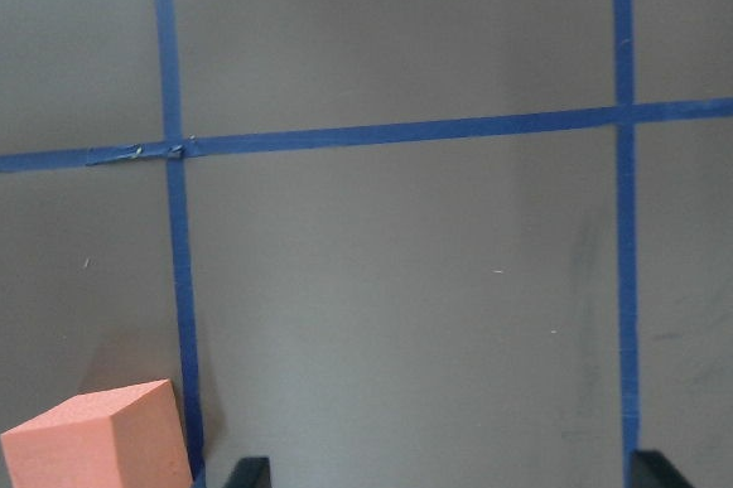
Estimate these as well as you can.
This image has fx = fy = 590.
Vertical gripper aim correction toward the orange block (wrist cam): Down
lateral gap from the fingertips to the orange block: Left 15.6 cm
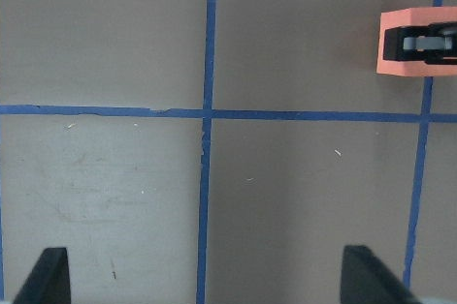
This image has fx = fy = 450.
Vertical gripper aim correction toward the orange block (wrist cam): Up
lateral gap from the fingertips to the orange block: Right 21.7 cm
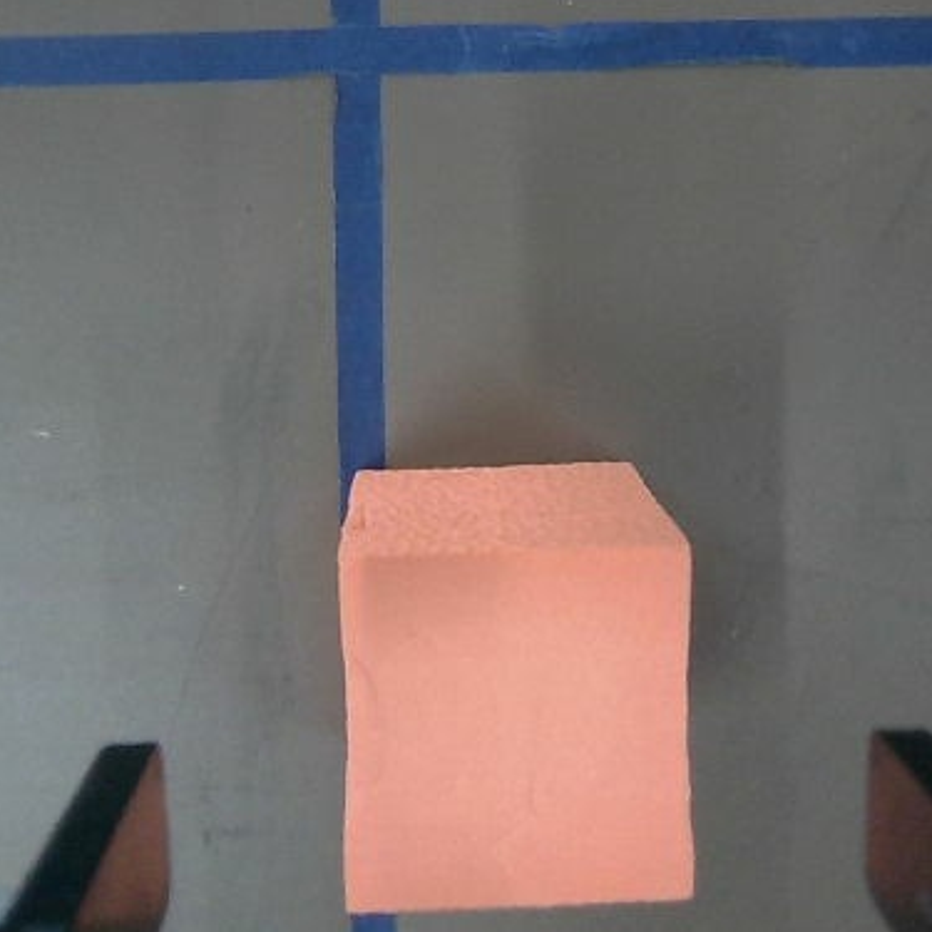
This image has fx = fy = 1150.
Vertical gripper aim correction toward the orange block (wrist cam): Up
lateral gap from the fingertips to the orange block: Right 0.3 cm
